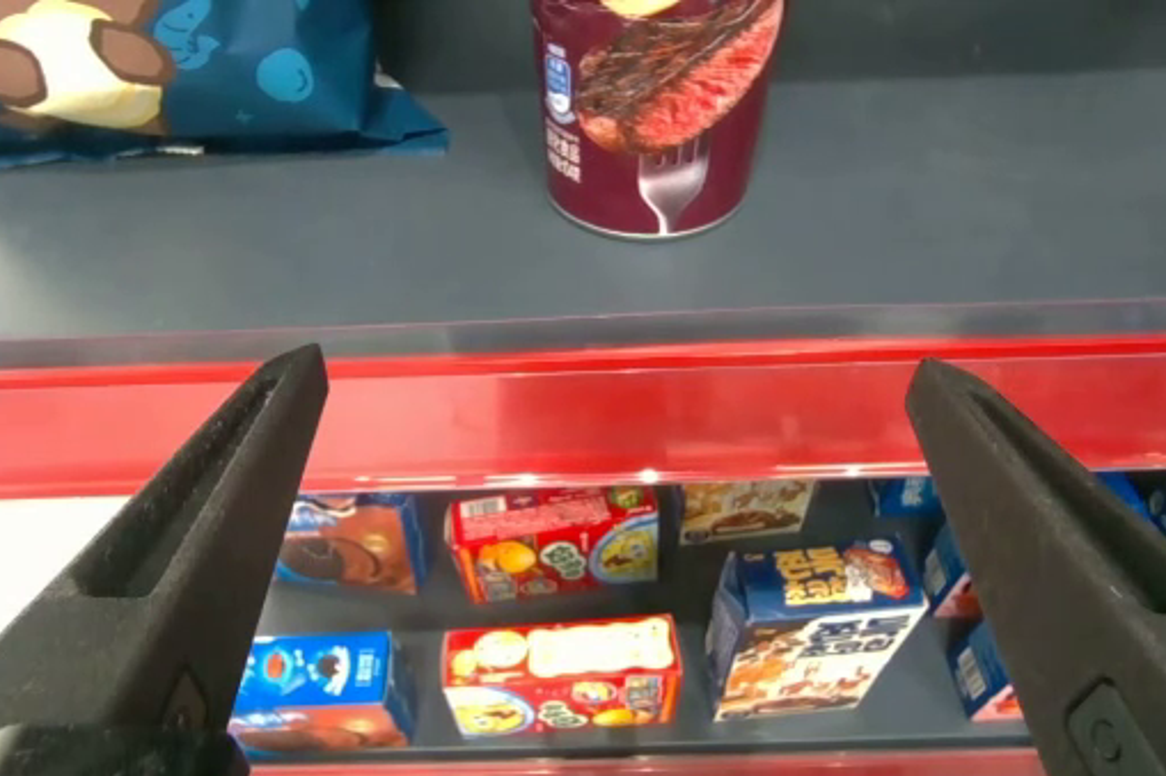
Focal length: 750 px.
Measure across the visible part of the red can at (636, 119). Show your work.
True size ≈ 6.0 cm
Edges: (546, 119), (761, 119)
Apparent size = 761 - 546 = 215 px
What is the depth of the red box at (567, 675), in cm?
45.4
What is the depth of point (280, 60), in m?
0.226
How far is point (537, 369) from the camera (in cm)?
19.8
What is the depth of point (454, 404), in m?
0.203
